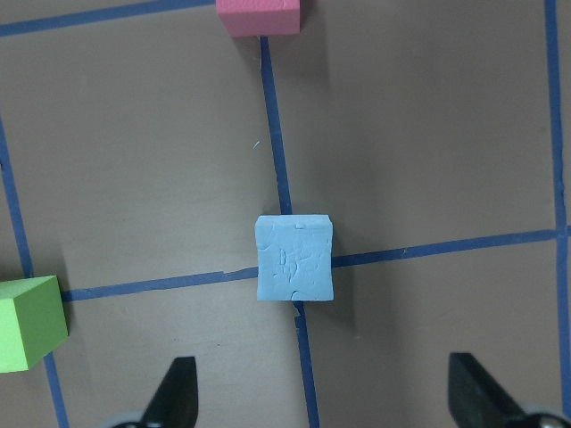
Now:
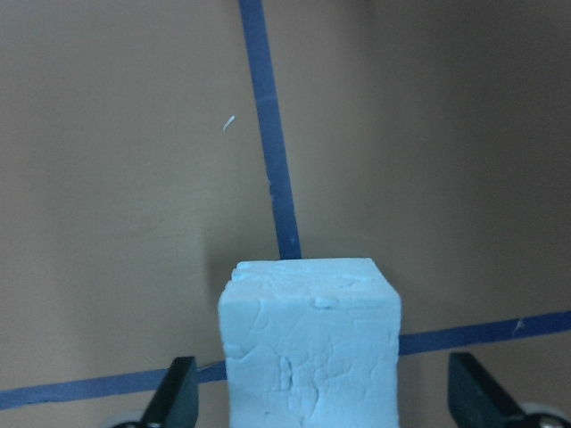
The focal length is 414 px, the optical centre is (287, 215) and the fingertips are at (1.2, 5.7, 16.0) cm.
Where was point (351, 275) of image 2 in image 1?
[314, 219]
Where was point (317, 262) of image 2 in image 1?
[299, 215]
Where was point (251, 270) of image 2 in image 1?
[267, 217]
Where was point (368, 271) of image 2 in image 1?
[323, 218]
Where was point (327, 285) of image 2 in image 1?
[302, 221]
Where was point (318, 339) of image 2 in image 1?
[297, 242]
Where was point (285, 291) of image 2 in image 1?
[283, 222]
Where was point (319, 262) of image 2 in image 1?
[301, 215]
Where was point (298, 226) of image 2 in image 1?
[290, 197]
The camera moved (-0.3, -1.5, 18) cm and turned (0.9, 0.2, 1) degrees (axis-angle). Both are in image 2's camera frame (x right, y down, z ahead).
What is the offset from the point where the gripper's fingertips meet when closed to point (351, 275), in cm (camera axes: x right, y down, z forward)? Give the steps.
Same point in image 1: (314, 219)
Lens distortion: small
With the camera's turn undone = (314, 219) rotated by (-0.9, -0.2, -1) degrees = (313, 225)
Parallax in y = 225 - 275 = -50 px
Pixels from centre = 225 - 215 = 10 px
Depth = (focal length * move down - pixels from centre * move ahead) / parallax = (414 * (-1.5) - 10 * 18) / (-50) = (-621 - 180) / (-50) = -801 / (-50) = 16.0 cm
Right of the camera = (x - centre x) * depth / focal length = (351 - 287) * 16.0 / 414 = 2.5 cm
Down from the camera = (y - centre y) * depth / focal length = (275 - 215) * 16.0 / 414 = 2.3 cm
From the fingertips = (right, down, depth) - fingertips = (2.5, 2.3, 16.0) - (1.2, 5.7, 16.0) = (1.3, -3.4, 0.0) cm
Between the fingers? no
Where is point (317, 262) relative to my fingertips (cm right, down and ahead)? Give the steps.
Same point in image 1: (299, 215)
Lens distortion: small
With the camera's turn undone = (299, 215) rotated by (-0.9, -0.2, -1) degrees = (298, 221)
Parallax in y = 221 - 262 = -41 px
Pixels from centre = 221 - 215 = 6 px
Depth = (focal length * move down - pixels from centre * move ahead) / parallax = (414 * (-1.5) - 6 * 18) / (-41) = (-621 - 108) / (-41) = -729 / (-41) = 17.8 cm
Right of the camera = (x - centre x) * depth / focal length = (317 - 287) * 17.8 / 414 = 1.3 cm
Down from the camera = (y - centre y) * depth / focal length = (262 - 215) * 17.8 / 414 = 2.0 cm
From the fingertips = (right, down, depth) - fingertips = (1.3, 2.0, 17.8) - (1.2, 5.7, 16.0) = (0.1, -3.7, 1.8) cm
Between the fingers? no
